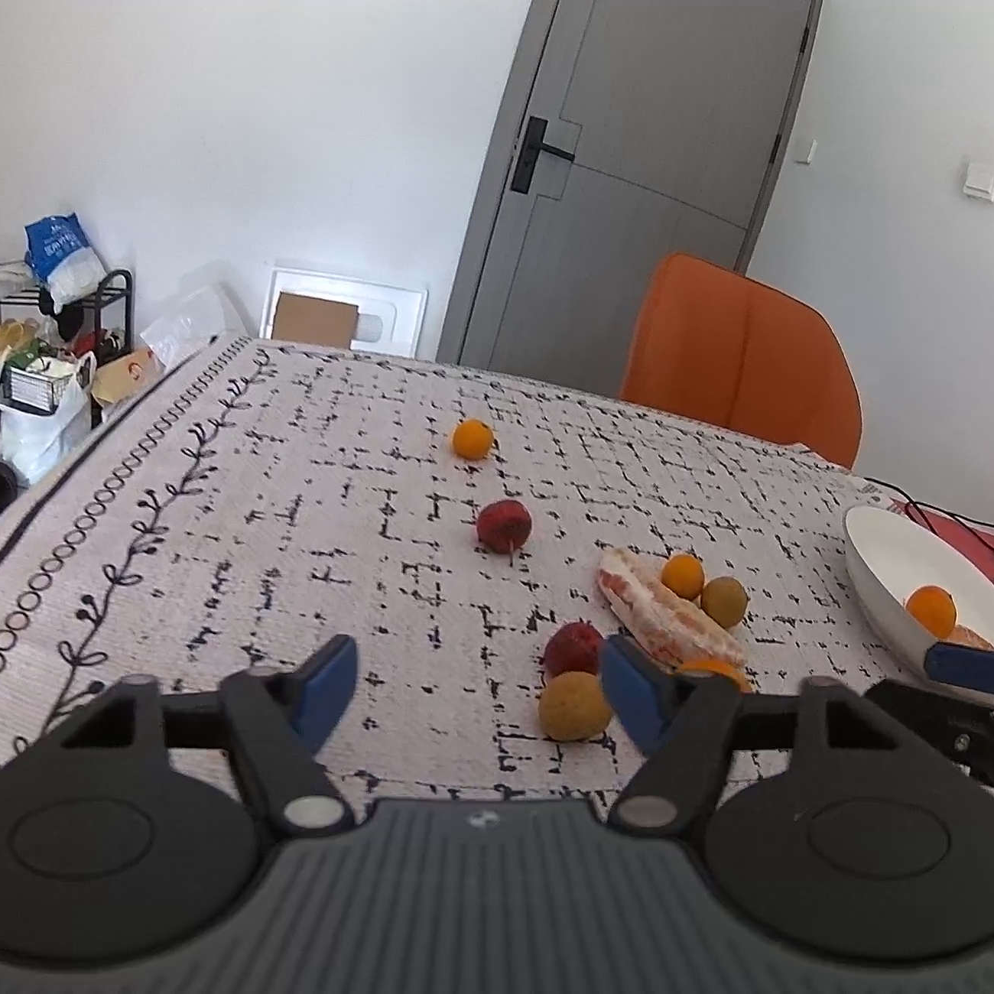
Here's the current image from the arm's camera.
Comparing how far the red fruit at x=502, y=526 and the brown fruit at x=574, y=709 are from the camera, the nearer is the brown fruit.
